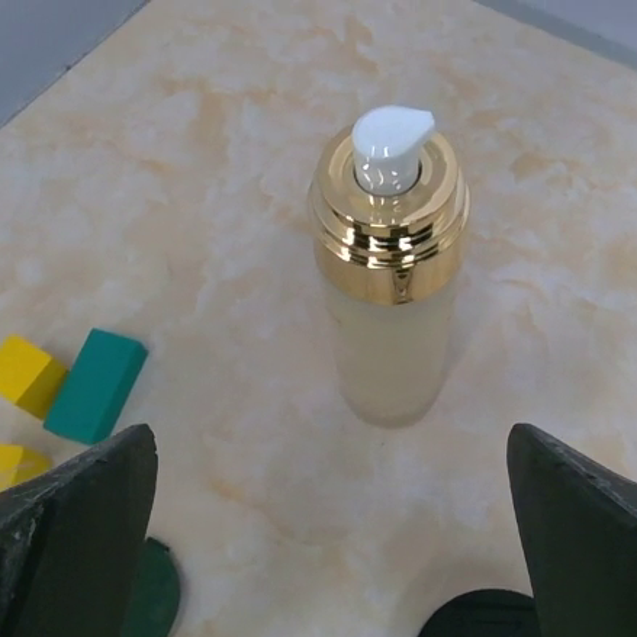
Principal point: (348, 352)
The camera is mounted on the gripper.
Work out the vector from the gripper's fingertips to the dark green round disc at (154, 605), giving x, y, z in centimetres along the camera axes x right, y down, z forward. (-7.1, 7.7, 9.1)
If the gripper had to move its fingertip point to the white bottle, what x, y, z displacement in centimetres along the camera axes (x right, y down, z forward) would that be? (1.3, -5.8, -0.4)
